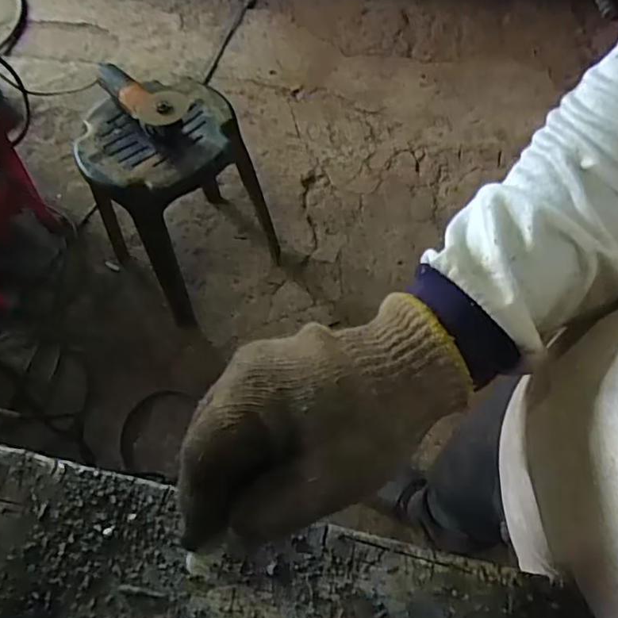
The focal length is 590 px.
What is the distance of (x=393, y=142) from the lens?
5.541ft

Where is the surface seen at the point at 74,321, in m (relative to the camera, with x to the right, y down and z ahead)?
(-0.567, 0.031, 1.415)

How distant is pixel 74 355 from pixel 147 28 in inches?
46.86

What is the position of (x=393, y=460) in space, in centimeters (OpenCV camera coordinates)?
(3.6, 6.5, 25.0)

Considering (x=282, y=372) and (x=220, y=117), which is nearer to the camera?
(x=282, y=372)

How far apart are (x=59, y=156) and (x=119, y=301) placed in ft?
1.72

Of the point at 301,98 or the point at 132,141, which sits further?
the point at 301,98

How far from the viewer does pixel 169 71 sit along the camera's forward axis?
1.86m

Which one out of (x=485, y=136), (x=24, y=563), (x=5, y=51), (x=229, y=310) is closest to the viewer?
(x=24, y=563)

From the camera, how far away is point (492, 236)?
0.28m

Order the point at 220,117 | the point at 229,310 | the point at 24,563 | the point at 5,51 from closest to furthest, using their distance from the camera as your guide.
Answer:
the point at 24,563, the point at 220,117, the point at 229,310, the point at 5,51

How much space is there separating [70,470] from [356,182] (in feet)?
4.47

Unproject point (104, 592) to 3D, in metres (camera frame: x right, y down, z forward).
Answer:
(-0.114, 0.158, 0.325)

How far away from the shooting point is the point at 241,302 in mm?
1437

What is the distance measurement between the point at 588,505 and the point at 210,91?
1125 millimetres

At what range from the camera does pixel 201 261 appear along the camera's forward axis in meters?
1.50

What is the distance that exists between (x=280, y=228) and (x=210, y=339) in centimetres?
35.4

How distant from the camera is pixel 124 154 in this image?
1140 millimetres

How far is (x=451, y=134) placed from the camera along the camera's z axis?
1.69 m

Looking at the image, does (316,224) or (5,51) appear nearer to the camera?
(316,224)

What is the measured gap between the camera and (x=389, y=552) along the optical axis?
1.041 feet

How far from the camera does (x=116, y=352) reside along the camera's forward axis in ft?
4.42

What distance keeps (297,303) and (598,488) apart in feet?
3.92
